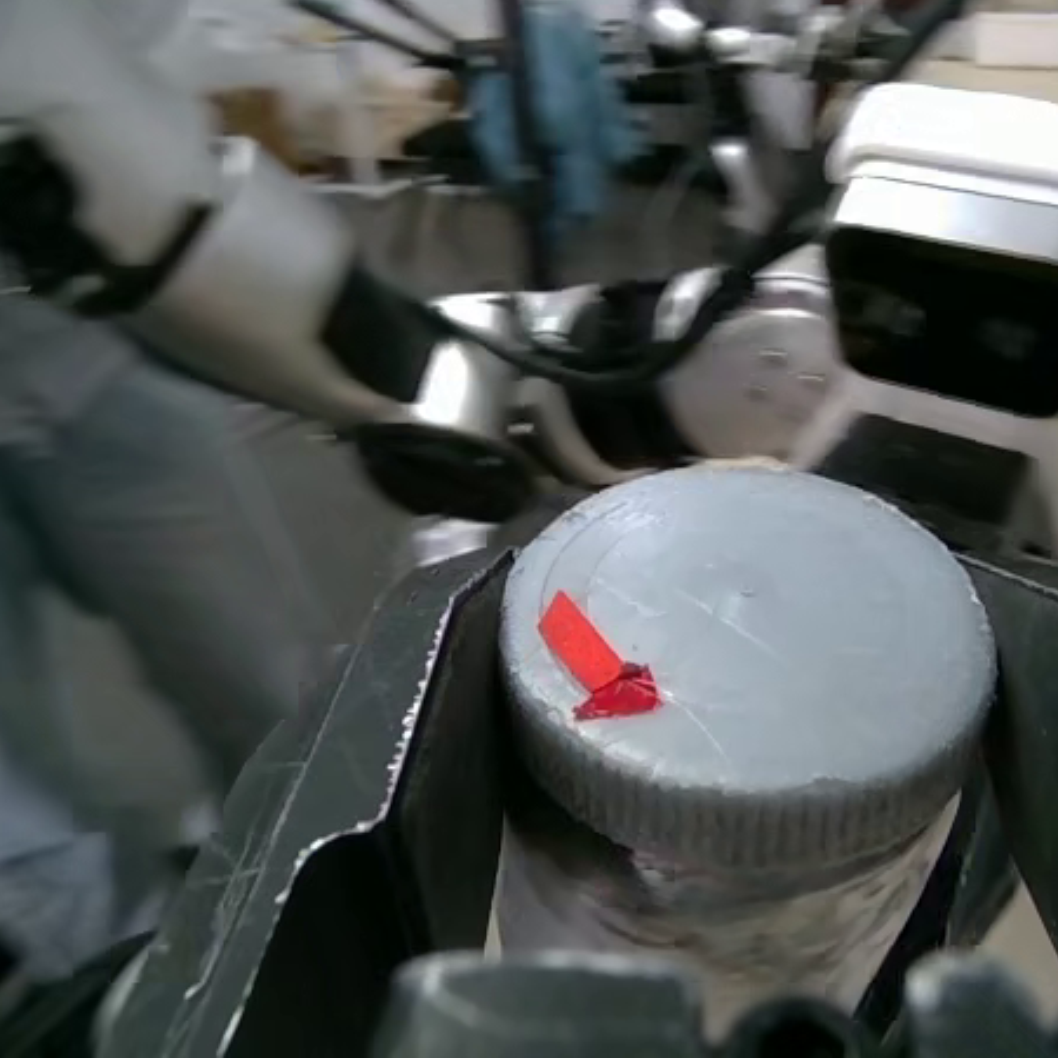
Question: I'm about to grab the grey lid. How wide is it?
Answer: 4.2 cm

